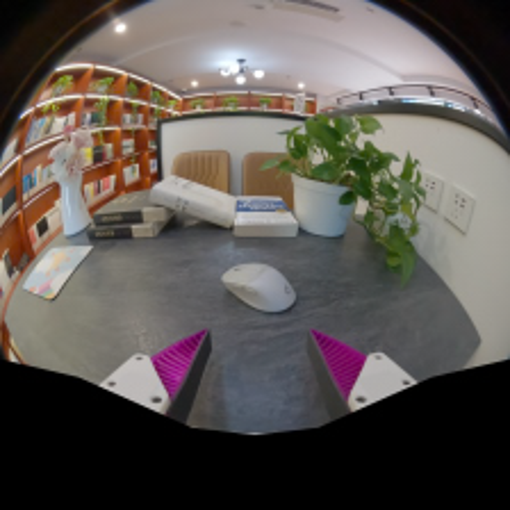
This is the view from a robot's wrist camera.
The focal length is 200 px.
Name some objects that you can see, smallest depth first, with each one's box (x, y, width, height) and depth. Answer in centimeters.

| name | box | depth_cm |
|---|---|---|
| white computer mouse | [221, 264, 75, 48] | 24.9 |
| potted green plant | [262, 114, 164, 171] | 30.9 |
| book | [87, 219, 81, 20] | 40.9 |
| book | [93, 189, 80, 36] | 41.1 |
| white vase | [291, 175, 64, 62] | 41.6 |
| book | [150, 175, 87, 53] | 43.4 |
| book | [232, 196, 66, 41] | 46.2 |
| brown chair | [241, 153, 53, 56] | 101.4 |
| brown chair | [171, 150, 59, 44] | 120.9 |
| potted green plant | [189, 98, 16, 14] | 343.0 |
| potted green plant | [223, 96, 16, 16] | 350.3 |

